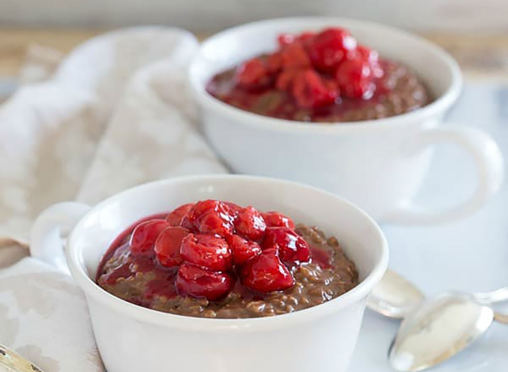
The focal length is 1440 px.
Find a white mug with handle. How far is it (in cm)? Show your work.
Location: (346, 146)
Edge pixels: (191, 83), (501, 171)
Size in the image = sqrt((501 - 191)^2 + (171 - 83)^2) = 322 px
Real size ≈ 14.1 cm
Distance = focal length * real size / size in the image = 1440 * 14.1 / 322 = 63.1 cm
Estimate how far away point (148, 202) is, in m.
0.56
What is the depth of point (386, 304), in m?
0.57
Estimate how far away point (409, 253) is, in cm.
62.8
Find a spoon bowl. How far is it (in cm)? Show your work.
Location: (439, 331)
Edge pixels: (389, 360), (485, 305)
Size in the image = sqrt((485 - 389)^2 + (360 - 305)^2) = 111 px
Real size ≈ 4.3 cm
Distance = focal length * real size / size in the image = 1440 * 4.3 / 111 = 55.8 cm
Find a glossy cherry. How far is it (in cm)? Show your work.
Location: (202, 283)
Edge pixels: (176, 278), (231, 287)
Size in the image = sqrt((231 - 176)^2 + (287 - 278)^2) = 56 px
Real size ≈ 1.9 cm
Distance = focal length * real size / size in the image = 1440 * 1.9 / 56 = 48.9 cm
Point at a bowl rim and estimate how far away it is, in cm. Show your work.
Location: (207, 321)
Edge pixels: (70, 271), (385, 268)
Size in the image = sqrt((385 - 70)^2 + (271 - 268)^2) = 315 px
Real size ≈ 10.6 cm
Distance = focal length * real size / size in the image = 1440 * 10.6 / 315 = 48.5 cm
